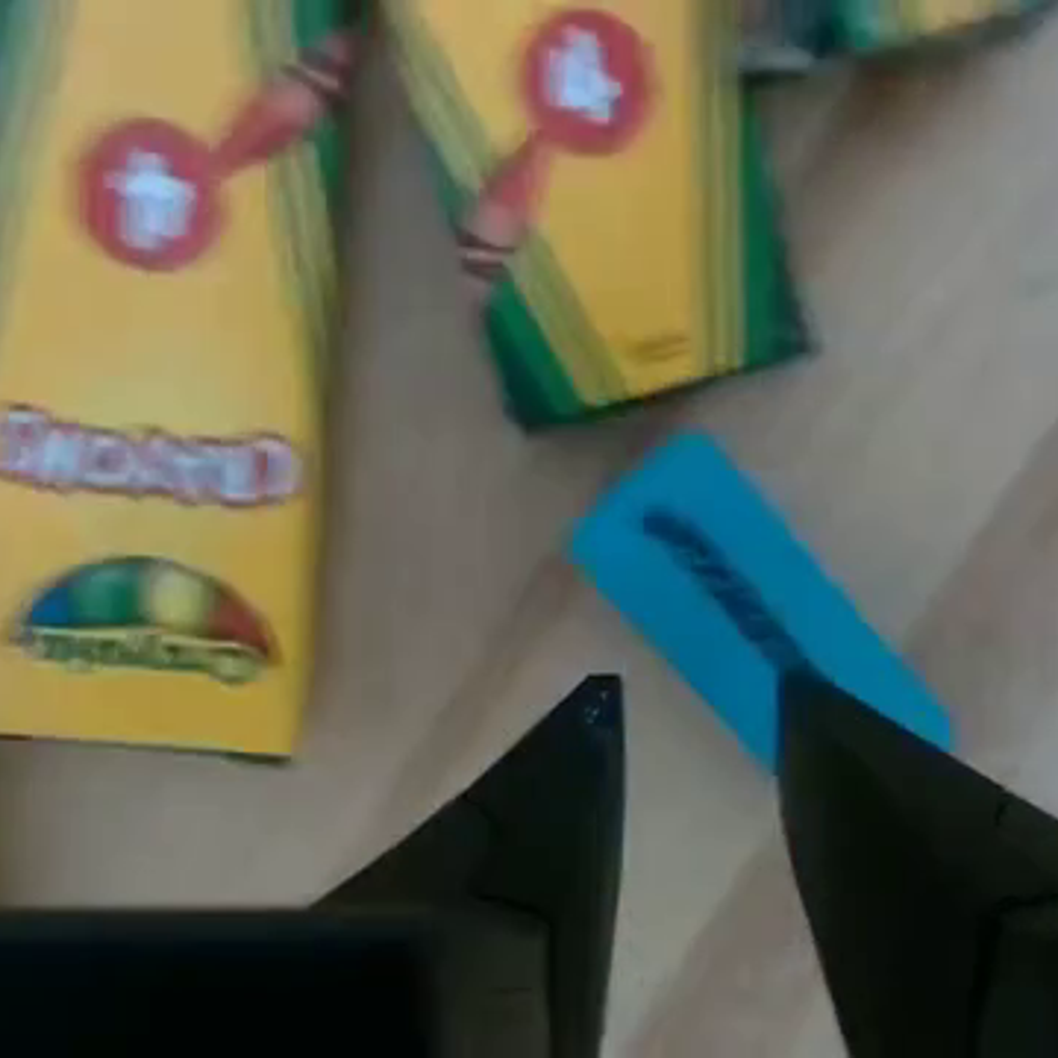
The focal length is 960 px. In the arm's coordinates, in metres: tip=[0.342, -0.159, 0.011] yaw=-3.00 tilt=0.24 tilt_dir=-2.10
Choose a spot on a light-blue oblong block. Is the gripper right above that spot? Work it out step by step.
Light-blue oblong block: pixel (759, 603)
Where the gripper would land: (665, 666)
Gap right in the image ≈ 0.011 m
Gap up in the image ≈ 0.008 m
Image right, in the arm's axes = (cos(yaw), sin(yaw)) = (cos(-3.00), sin(-3.00)) = (-0.990, -0.141)
Image up, in the arm's axes = (-sin(yaw), cos(yaw)) = (0.141, -0.990)
Move = gap right × image right + gap up × image up = 0.011 × (-0.990, -0.141) + 0.008 × (0.141, -0.990) = (-0.010, -0.009) m
Goal = tip + move = (0.342, -0.159) + (-0.010, -0.009) = (0.332, -0.168) m
Length of the move = √((-0.010)² + (-0.009)²) = 0.013 m
Lined up (within 0.02 m)? 0.013 < 0.02, so yes
